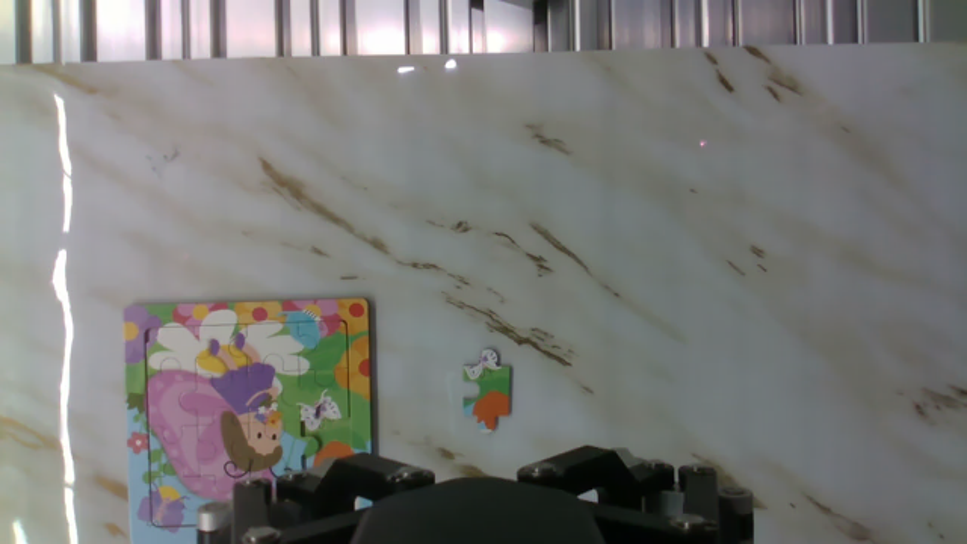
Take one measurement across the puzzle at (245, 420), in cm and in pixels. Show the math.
Physical size ≈ 14.5 cm
Edge pixels: (128, 424), (368, 417)
Size in pixels = √((368 - 128)² + (424 - 417)²) = 240 px
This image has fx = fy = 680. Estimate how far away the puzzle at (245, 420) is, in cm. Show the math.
Depth = focal length · physical size / size in pixels = 680 · 14.5 / 240 = 41.1 cm
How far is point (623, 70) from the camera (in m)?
0.425
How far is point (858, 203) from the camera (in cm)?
42.8
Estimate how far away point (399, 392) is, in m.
0.422
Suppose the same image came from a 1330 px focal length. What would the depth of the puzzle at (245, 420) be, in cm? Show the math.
Depth = focal length · physical size / size in pixels = 1330 · 14.5 / 240 = 80.4 cm
